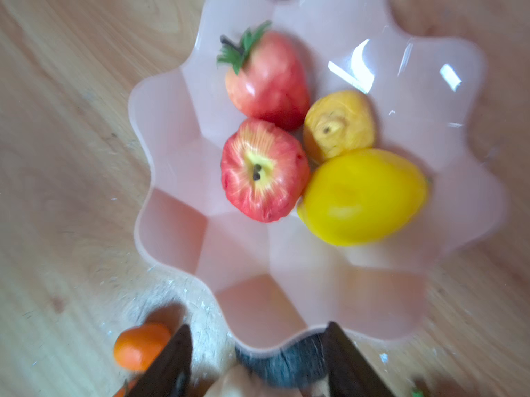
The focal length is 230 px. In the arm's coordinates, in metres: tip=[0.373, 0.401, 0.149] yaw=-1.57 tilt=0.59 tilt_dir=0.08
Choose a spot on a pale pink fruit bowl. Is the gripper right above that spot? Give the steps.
Pale pink fruit bowl: pixel (286, 282)
Going straight down, the gripper lands at: (267, 287)
Gap right in the picture: about 0.015 m
Gap up in the picture: about 0.003 m
Picture right, in the arm's axes = (cos(yaw), sin(yaw)) = (cos(-1.57), sin(-1.57)) = (0.001, -1.000)
Picture up, in the arm's axes = (-sin(yaw), cos(yaw)) = (1.000, 0.001)
Move = gap right * picture right + gap up * picture up = 0.015 * (0.001, -1.000) + 0.003 * (1.000, 0.001) = (0.003, -0.015) m
New position = tip + move = (0.373, 0.401) + (0.003, -0.015) = (0.376, 0.386) m
Length of the move = sqrt(0.003^2 + (-0.015)^2) = 0.015 m
Lined up (within 0.02 m)? 0.015 < 0.02, so yes
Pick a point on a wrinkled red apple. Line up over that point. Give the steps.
Wrinkled red apple: pixel (263, 162)
Going straight down, the gripper lands at: (267, 287)
Gap right in the picture: about -0.002 m
Gap up in the picture: about 0.083 m
Picture right, in the arm's axes = (cos(yaw), sin(yaw)) = (cos(-1.57), sin(-1.57)) = (0.001, -1.000)
Picture up, in the arm's axes = (-sin(yaw), cos(yaw)) = (1.000, 0.001)
Move = gap right * picture right + gap up * picture up = -0.002 * (0.001, -1.000) + 0.083 * (1.000, 0.001) = (0.083, 0.002) m
New position = tip + move = (0.373, 0.401) + (0.083, 0.002) = (0.456, 0.403) m
Length of the move = sqrt(0.083^2 + 0.002^2) = 0.083 m
Lined up before the move (within 0.02 m)? 0.083 >= 0.02, so no
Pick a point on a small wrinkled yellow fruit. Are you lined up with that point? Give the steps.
Small wrinkled yellow fruit: pixel (339, 131)
Going straight down, the gripper lands at: (267, 287)
Gap right in the picture: about 0.052 m
Gap up in the picture: about 0.107 m
Picture right, in the arm's axes = (cos(yaw), sin(yaw)) = (cos(-1.57), sin(-1.57)) = (0.001, -1.000)
Picture up, in the arm's axes = (-sin(yaw), cos(yaw)) = (1.000, 0.001)
Move = gap right * picture right + gap up * picture up = 0.052 * (0.001, -1.000) + 0.107 * (1.000, 0.001) = (0.107, -0.052) m
New position = tip + move = (0.373, 0.401) + (0.107, -0.052) = (0.480, 0.349) m
Length of the move = sqrt(0.107^2 + (-0.052)^2) = 0.119 m
Lined up (within 0.02 m)? 0.119 >= 0.02, so no
